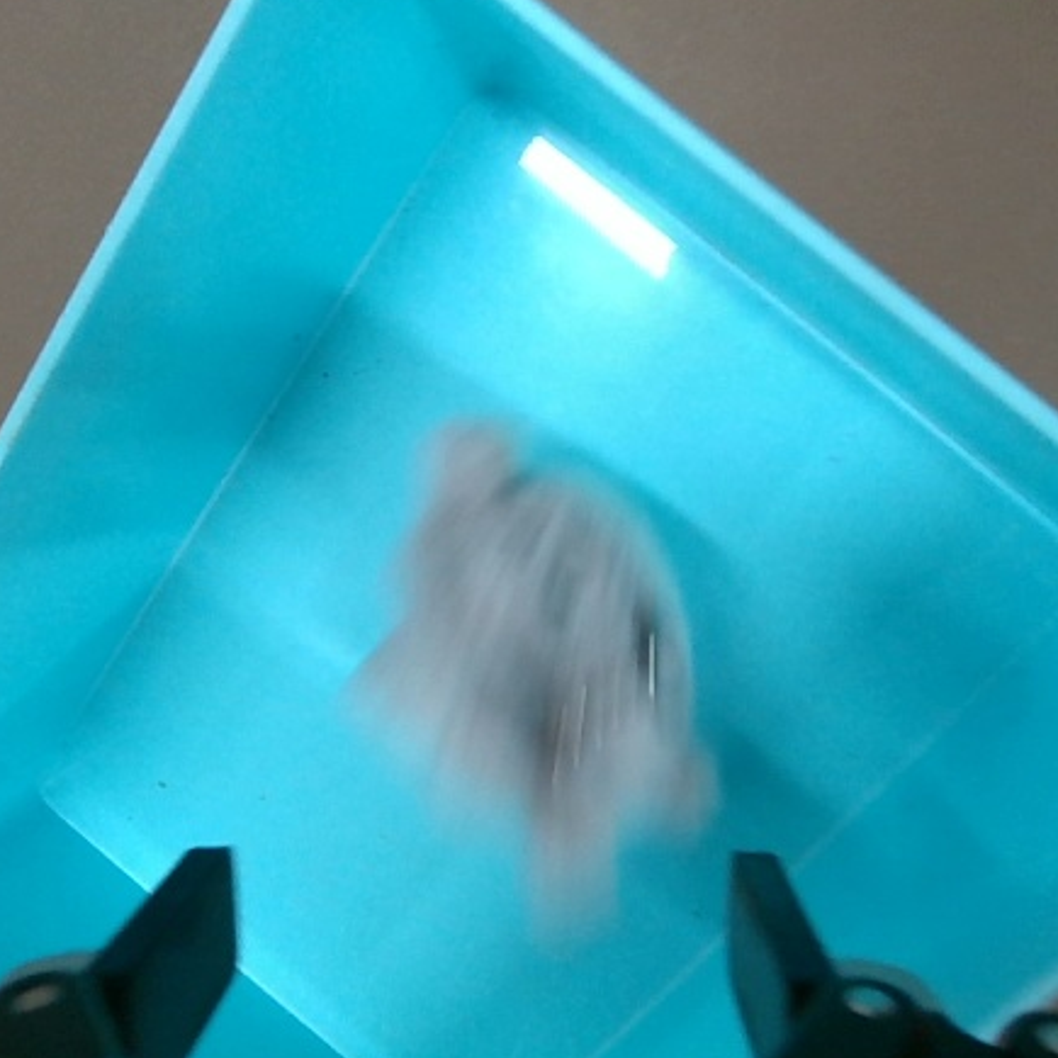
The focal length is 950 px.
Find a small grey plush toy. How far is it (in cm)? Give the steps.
Pixel: (529, 670)
Opposite edges: (422, 518), (691, 828)
Span in pixels = sqrt((691 - 422)**2 + (828 - 518)**2) = 410 px
True span ~ 13.0 cm
Depth = focal length * true span / span in pixels = 950 * 13.0 / 410 = 30.1 cm
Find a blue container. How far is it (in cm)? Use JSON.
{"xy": [1005, 704], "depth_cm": 26.1}
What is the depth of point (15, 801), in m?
0.340
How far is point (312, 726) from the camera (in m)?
0.321
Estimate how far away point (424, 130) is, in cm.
25.4
